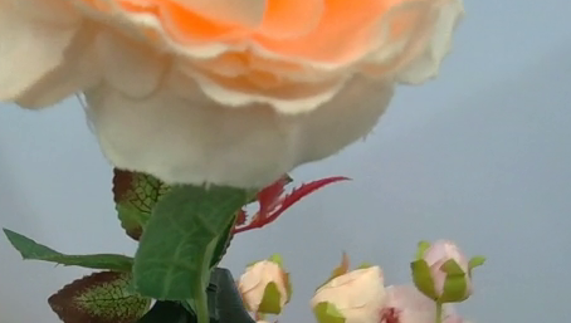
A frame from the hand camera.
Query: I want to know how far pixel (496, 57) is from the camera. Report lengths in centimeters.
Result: ~45.2 cm
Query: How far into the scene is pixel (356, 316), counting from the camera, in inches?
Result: ~7.8 in
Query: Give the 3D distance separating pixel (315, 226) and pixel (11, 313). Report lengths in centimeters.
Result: ~49.3 cm
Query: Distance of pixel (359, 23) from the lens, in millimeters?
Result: ~76 mm
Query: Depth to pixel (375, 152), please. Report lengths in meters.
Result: ~0.507 m
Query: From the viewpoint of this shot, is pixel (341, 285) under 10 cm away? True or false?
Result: false
